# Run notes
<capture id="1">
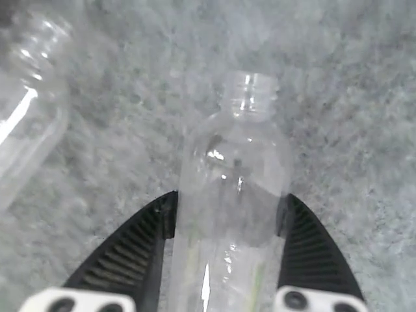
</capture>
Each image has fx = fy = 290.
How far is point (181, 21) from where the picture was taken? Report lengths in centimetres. 10.3 cm
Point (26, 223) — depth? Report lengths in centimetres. 13.2 cm
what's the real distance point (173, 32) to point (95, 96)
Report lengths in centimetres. 3.8 cm
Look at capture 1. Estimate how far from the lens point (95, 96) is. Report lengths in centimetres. 11.2 cm
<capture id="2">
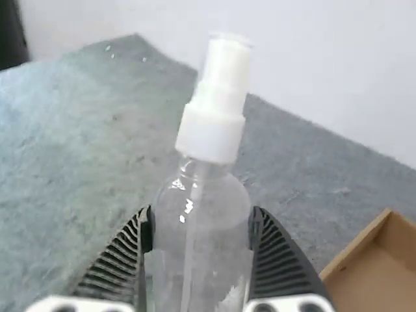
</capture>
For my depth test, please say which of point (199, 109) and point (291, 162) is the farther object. point (291, 162)
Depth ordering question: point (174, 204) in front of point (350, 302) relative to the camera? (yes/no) yes
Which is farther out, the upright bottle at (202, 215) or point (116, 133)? point (116, 133)
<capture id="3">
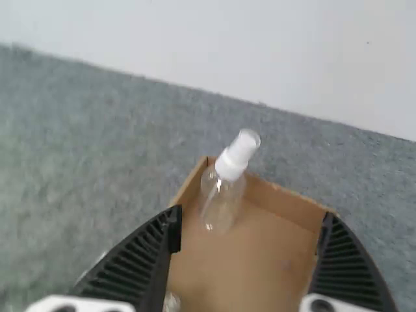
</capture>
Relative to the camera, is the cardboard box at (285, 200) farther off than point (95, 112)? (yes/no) no
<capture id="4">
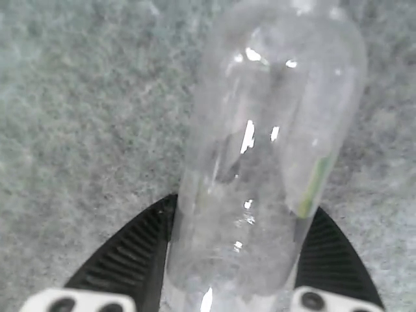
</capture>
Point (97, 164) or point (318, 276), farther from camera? point (97, 164)
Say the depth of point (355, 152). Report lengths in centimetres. 11.0 cm
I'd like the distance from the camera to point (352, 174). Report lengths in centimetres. 11.4 cm
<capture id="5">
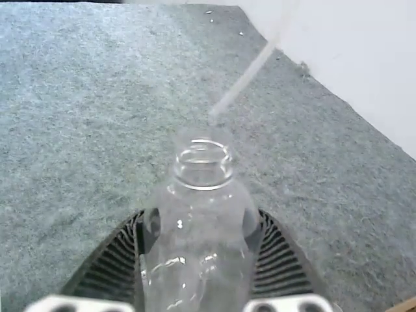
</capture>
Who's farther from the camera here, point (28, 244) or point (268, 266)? point (28, 244)
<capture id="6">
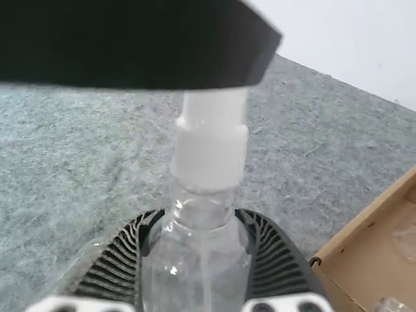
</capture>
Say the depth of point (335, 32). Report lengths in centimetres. 40.1 cm
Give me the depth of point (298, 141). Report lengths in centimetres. 31.8 cm
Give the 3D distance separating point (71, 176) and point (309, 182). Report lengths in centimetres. 21.7 cm
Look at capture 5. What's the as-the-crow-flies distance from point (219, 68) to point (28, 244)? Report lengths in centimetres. 31.8 cm
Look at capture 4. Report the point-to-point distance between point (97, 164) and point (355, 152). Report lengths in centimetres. 9.7 cm
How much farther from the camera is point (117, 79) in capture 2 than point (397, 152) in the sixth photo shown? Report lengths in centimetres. 23.9 cm
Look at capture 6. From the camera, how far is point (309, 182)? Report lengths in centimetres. 28.1 cm
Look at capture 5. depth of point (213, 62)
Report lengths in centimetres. 43.1 cm
